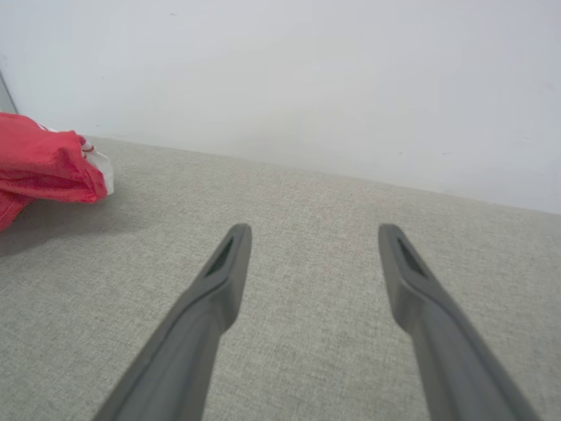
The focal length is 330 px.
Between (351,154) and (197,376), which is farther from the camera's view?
(351,154)

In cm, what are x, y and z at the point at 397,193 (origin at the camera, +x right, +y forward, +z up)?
(12.6, 33.8, 1.9)

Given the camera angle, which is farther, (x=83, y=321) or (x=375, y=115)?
(x=375, y=115)

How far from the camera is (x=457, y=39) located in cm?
41.4

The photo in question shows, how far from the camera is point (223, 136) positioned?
2.096 ft

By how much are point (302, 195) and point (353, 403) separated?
208 mm

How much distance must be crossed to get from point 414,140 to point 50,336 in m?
0.499

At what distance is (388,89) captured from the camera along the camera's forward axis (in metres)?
0.478

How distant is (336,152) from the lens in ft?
1.839

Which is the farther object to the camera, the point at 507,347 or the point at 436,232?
the point at 436,232

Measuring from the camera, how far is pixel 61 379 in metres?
0.170

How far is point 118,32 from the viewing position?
0.619m

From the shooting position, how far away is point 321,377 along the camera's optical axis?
16.2 cm

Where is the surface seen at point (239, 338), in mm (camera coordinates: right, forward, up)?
(-23, 184, -72)

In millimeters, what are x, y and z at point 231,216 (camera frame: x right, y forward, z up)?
(-43, 290, -5)

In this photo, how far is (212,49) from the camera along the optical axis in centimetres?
56.2

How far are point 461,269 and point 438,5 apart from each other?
37.2cm

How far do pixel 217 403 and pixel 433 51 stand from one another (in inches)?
19.14

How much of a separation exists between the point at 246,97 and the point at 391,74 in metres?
0.252

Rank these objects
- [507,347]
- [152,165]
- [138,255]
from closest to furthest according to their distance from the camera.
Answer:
[507,347] < [138,255] < [152,165]

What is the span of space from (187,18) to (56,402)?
1.883 feet

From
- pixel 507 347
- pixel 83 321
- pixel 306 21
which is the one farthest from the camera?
pixel 306 21

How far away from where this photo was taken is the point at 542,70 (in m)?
0.389
